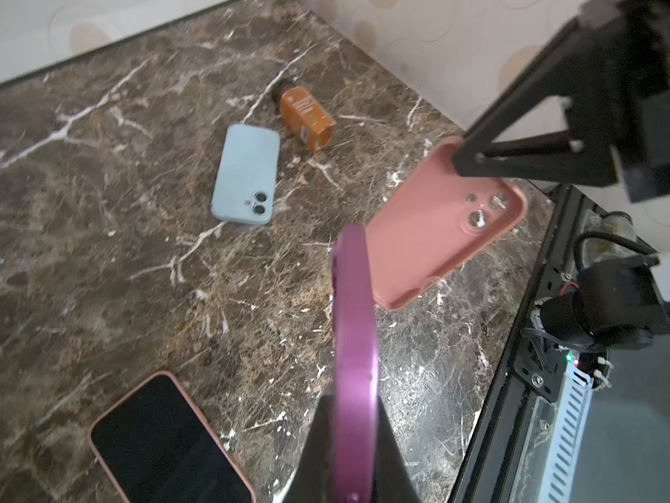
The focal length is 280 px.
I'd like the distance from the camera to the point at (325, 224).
I'd say 0.395 meters.

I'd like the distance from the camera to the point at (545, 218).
I'd say 0.496 meters.

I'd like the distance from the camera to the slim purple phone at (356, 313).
I'd say 0.056 meters.

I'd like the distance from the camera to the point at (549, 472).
I'd say 0.323 meters.

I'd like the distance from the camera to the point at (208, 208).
I'd say 0.369 meters.

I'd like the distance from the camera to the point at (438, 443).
I'd say 0.315 meters.

